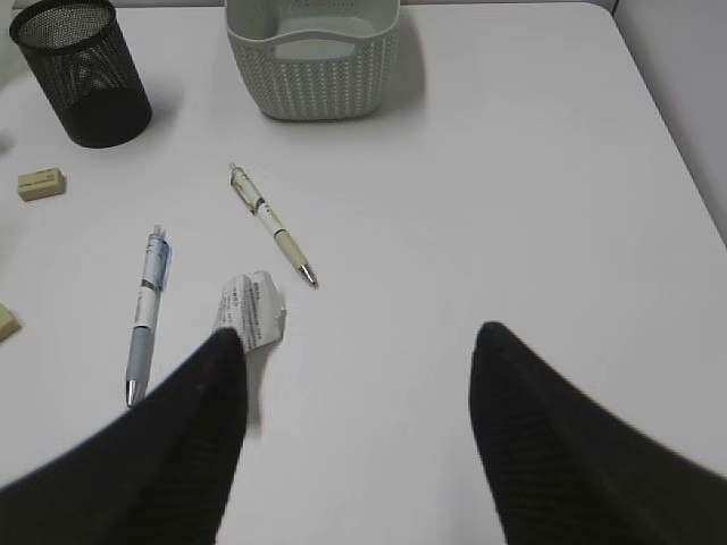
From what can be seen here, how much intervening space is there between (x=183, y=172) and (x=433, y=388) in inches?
11.08

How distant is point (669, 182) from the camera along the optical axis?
1.510ft

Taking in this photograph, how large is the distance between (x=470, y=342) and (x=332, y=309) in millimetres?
98

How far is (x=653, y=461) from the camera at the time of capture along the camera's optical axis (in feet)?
0.233

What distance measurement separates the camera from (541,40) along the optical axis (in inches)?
23.07

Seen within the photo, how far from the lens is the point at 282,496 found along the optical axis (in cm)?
31.7

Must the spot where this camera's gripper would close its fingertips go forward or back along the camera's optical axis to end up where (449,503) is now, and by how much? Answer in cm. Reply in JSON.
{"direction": "forward", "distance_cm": 19.3}

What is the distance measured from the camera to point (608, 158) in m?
0.478

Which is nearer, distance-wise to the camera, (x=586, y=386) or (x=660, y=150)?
(x=586, y=386)

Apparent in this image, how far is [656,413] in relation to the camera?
13.52 inches

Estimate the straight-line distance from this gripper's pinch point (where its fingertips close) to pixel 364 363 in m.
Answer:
0.250

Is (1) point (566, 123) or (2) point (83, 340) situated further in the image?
(1) point (566, 123)

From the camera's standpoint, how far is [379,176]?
471 millimetres

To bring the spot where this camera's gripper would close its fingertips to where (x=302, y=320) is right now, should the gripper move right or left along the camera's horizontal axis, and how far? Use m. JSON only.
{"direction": "left", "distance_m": 0.042}

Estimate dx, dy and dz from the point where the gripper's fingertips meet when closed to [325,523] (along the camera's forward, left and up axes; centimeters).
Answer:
(18.7, 2.1, -12.4)

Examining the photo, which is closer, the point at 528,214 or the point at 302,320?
the point at 302,320

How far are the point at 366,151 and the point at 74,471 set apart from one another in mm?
437

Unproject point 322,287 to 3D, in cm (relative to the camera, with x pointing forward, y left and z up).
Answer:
(40.3, 3.2, -2.6)

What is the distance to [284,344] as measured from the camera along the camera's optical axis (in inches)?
14.81

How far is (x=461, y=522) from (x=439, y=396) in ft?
0.237

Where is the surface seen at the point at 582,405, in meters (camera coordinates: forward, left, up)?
(0.086, -0.033, -0.024)

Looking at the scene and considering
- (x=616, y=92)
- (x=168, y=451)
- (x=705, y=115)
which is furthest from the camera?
(x=616, y=92)

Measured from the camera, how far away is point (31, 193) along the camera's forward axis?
456mm

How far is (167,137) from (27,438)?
0.273 meters

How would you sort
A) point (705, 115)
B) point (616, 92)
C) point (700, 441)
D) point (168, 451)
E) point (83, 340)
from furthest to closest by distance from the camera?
1. point (616, 92)
2. point (705, 115)
3. point (83, 340)
4. point (700, 441)
5. point (168, 451)

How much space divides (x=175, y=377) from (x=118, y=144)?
0.463m

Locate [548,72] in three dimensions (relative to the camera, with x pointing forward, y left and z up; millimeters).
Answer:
(553, -180, 177)
